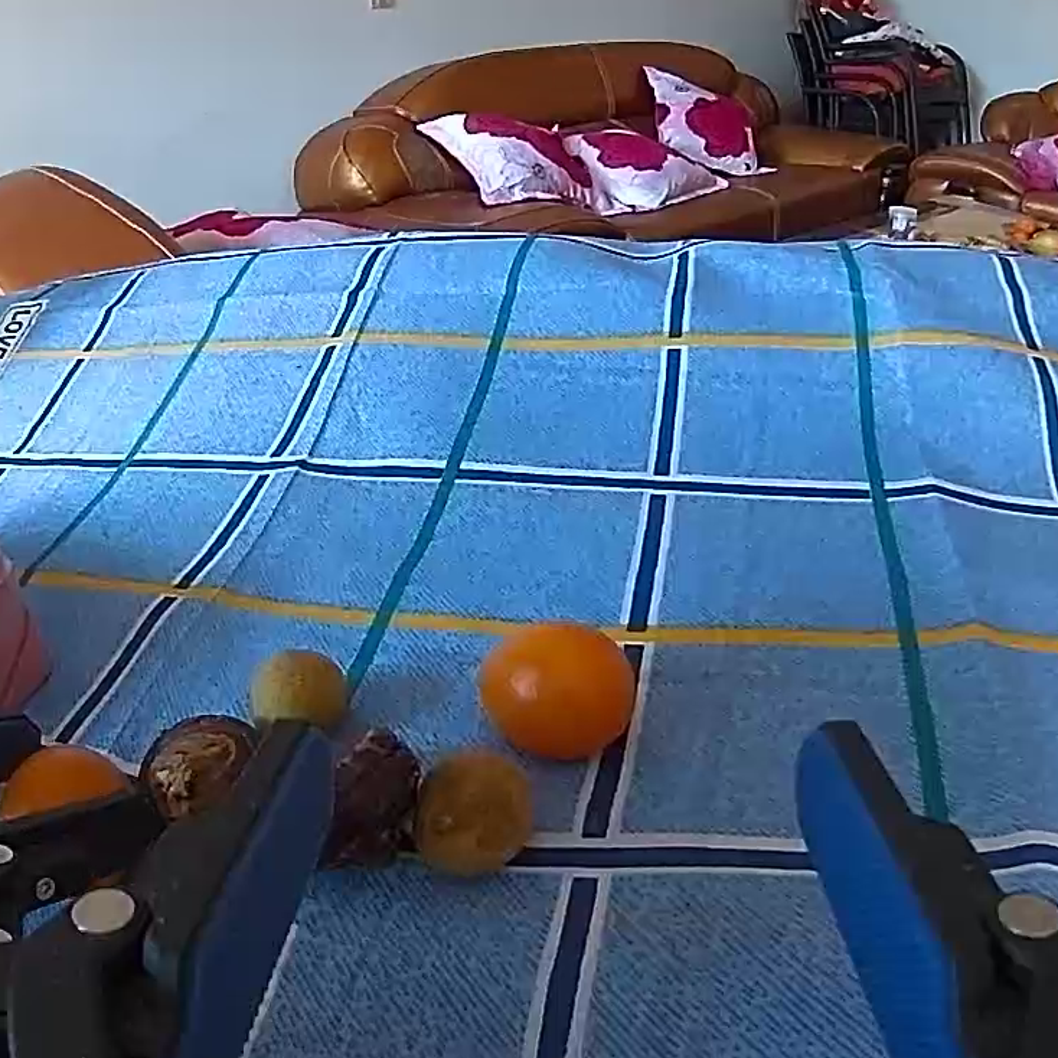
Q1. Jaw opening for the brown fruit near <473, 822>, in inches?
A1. about 1.0 inches

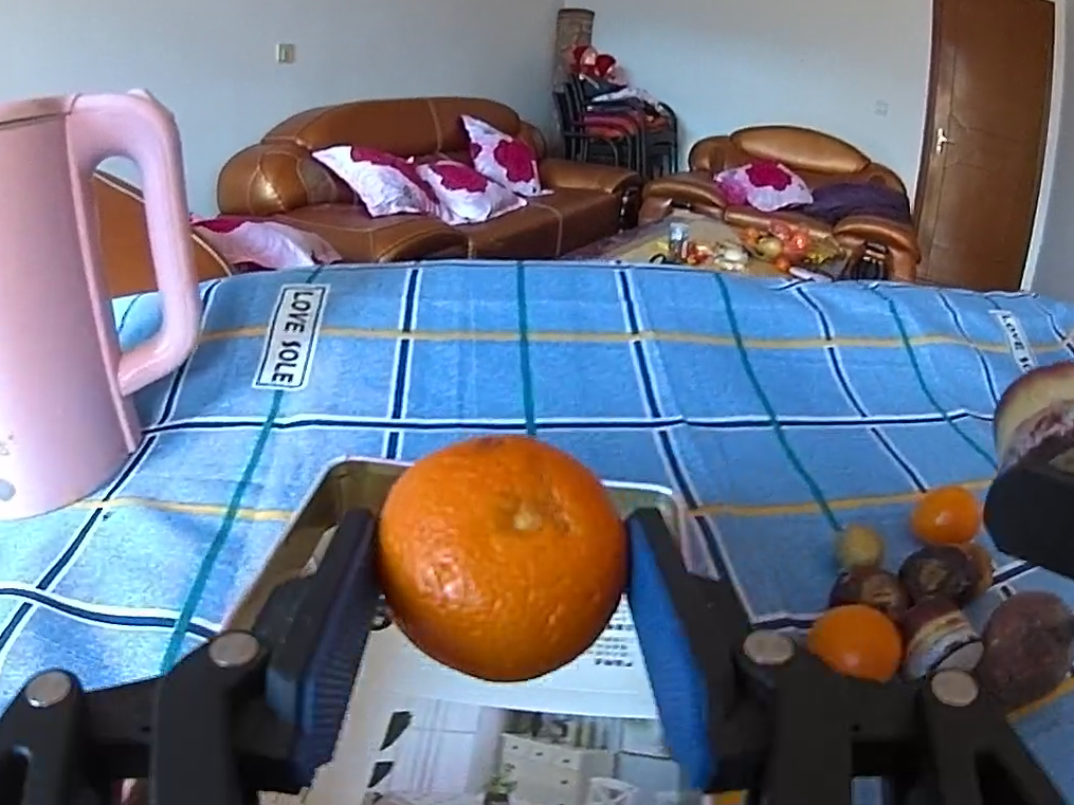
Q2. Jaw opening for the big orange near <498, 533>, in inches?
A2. about 1.7 inches

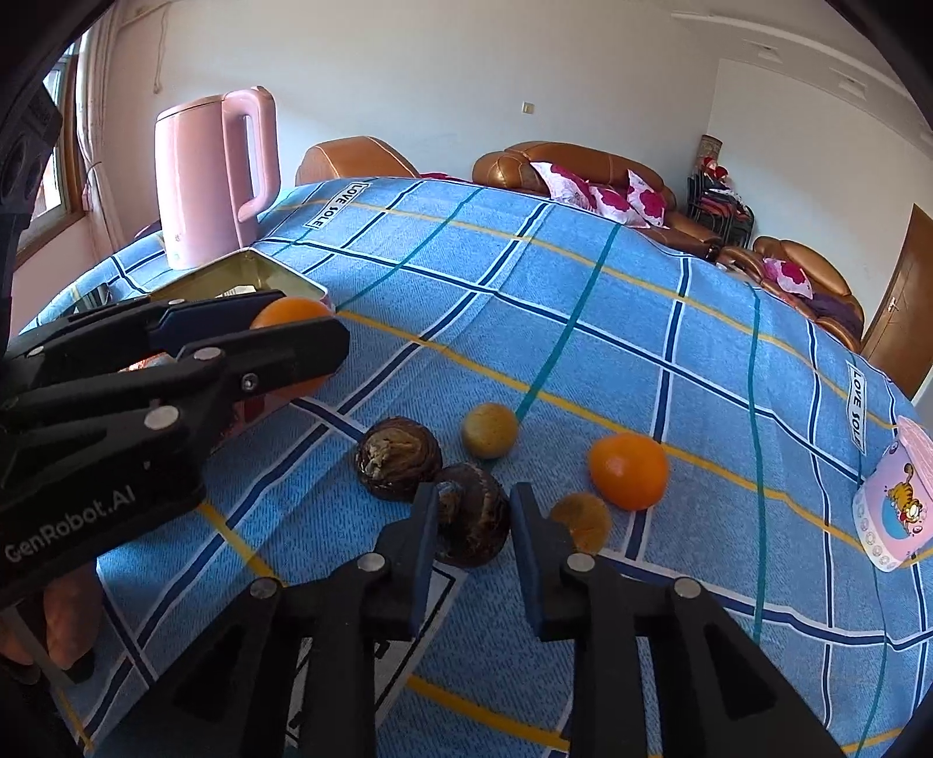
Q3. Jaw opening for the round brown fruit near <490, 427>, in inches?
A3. about 1.0 inches

